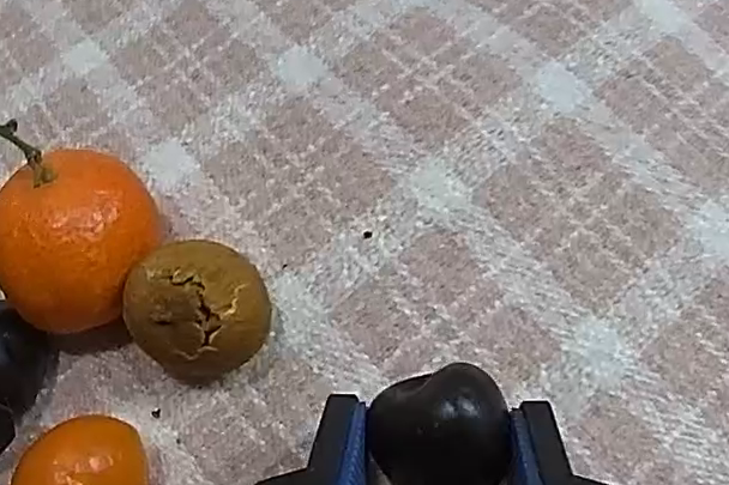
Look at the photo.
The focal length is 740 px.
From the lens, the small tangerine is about 4 in away.
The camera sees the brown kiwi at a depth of 5 in.
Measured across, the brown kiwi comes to 1 in.
